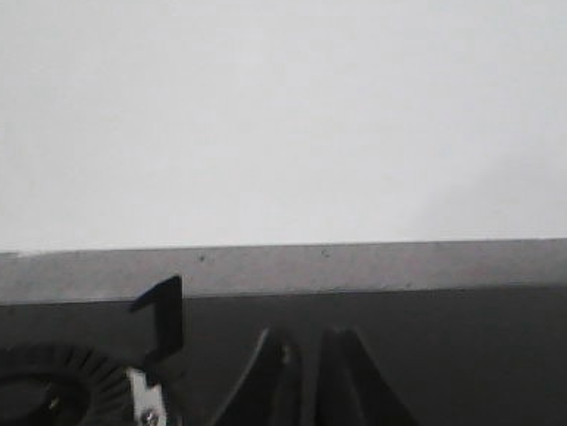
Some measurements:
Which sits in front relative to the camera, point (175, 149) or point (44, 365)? point (44, 365)
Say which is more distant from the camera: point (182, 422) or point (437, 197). point (437, 197)
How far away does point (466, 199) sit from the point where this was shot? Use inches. roughly 24.2 inches
